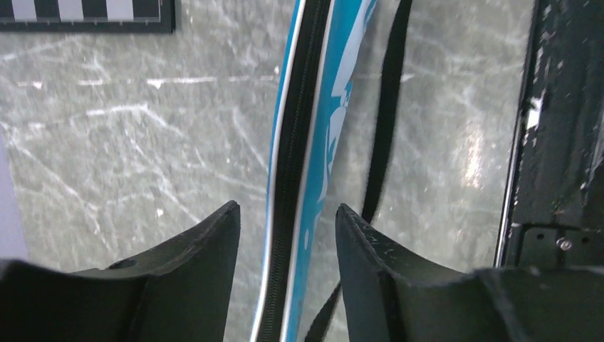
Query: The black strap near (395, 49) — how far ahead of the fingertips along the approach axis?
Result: It's 8.9 in.
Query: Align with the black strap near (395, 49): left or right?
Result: My answer: right.
